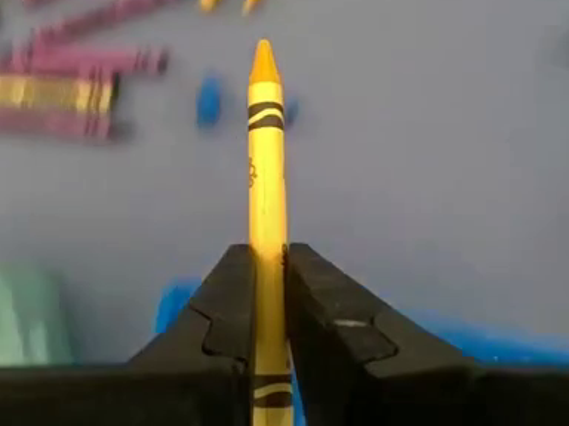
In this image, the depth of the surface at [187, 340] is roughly 64 mm.
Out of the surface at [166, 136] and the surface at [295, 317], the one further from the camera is the surface at [166, 136].
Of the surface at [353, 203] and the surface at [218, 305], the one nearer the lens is the surface at [218, 305].
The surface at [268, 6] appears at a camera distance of 229 mm.
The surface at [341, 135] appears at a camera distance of 226 mm.
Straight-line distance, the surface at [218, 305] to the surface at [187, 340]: 12 mm.
